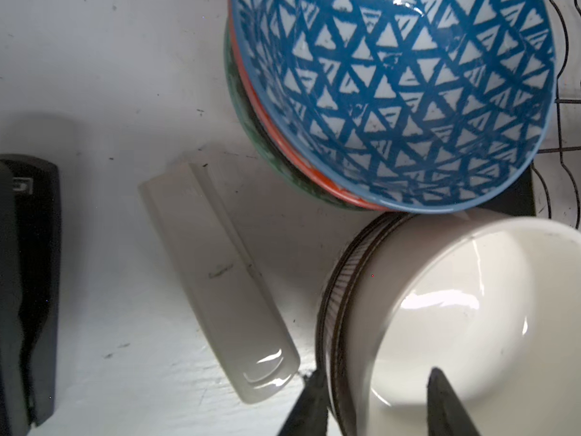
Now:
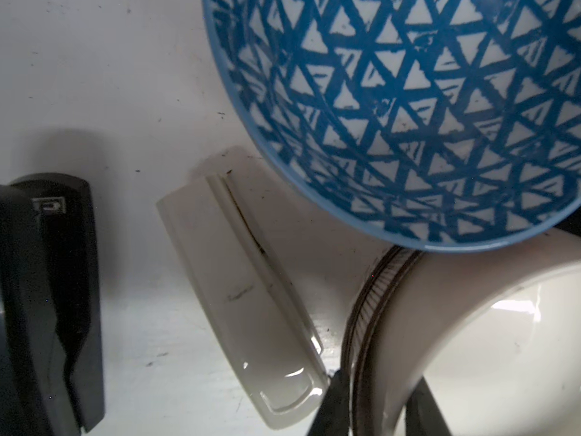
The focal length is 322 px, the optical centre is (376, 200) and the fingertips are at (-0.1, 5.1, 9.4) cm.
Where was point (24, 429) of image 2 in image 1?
out of view
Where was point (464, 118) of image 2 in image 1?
[423, 124]
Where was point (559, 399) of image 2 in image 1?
[499, 363]
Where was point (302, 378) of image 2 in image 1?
[277, 356]
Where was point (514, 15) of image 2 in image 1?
[461, 47]
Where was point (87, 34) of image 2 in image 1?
[70, 24]
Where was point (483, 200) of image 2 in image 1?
[441, 183]
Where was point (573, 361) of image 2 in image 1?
[508, 327]
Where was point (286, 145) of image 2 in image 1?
[292, 121]
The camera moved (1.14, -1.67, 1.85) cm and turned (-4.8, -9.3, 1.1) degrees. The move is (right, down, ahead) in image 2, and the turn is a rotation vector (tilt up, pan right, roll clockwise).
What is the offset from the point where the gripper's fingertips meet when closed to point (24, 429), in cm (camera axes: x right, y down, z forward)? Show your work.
In image 1: out of view, so can't triangulate
Depth by eye ≈ 11.0 cm
Right of the camera ≈ -12.1 cm
Down from the camera ≈ 7.4 cm
Offset = (right, down, depth) - fingertips = (-12.1, 7.4, 11.0) - (-0.1, 5.1, 9.4) = (-12.0, 2.3, 1.6) cm
Between the fingers? no
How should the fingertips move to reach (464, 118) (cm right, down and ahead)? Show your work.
In image 1: (423, 124)
Lens distortion: small
With the camera's turn undone = (423, 124) rotated by (4.8, 9.3, -1.1) degrees = (478, 90)
Disparity in y = 90 - 118 = -28 px
Pixels from centre = 90 - 200 = -110 px
Depth = (focal length × move down - pixels from centre × move ahead) / disparity = (322 × (-1.67) - (-110) × 1.85) / (-28) = (-537.74 - (-203.5)) / (-28) = -334.24 / (-28) = 11.9 cm
Right of the camera ≈ 3.3 cm
Down from the camera ≈ -2.8 cm
Offset = (right, down, depth) - fingertips = (3.3, -2.8, 11.9) - (-0.1, 5.1, 9.4) = (3.4, -7.9, 2.5) cm
Between the fingers? no
